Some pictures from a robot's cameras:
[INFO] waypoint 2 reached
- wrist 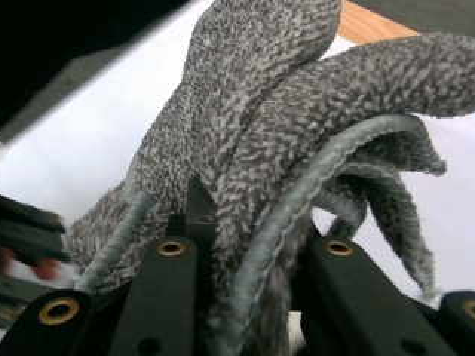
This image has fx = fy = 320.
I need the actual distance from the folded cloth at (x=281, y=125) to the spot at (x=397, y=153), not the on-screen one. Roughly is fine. 4 cm
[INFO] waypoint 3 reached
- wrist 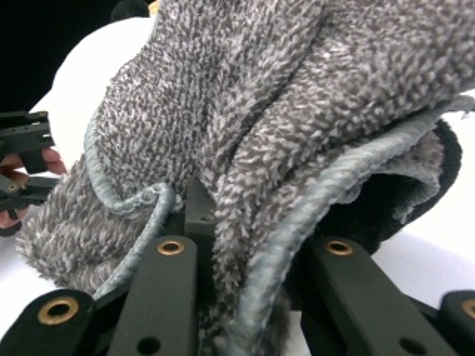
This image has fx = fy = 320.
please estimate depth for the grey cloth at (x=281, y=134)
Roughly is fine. 7 cm
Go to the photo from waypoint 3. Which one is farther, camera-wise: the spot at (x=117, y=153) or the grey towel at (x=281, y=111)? The spot at (x=117, y=153)
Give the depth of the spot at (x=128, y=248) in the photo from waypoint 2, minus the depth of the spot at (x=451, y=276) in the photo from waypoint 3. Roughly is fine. -9 cm
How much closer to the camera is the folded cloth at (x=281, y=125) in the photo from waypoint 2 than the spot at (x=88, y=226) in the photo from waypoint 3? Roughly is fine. 3 cm
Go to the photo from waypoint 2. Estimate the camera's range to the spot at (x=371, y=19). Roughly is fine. 37 cm
